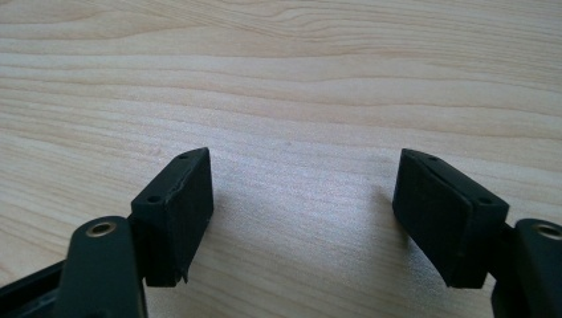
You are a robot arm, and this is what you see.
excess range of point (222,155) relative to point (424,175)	4 centimetres
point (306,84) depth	13 centimetres
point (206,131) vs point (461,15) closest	point (206,131)
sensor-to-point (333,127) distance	12 centimetres
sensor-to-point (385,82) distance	13 centimetres
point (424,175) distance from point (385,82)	7 centimetres
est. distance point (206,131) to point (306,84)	5 centimetres
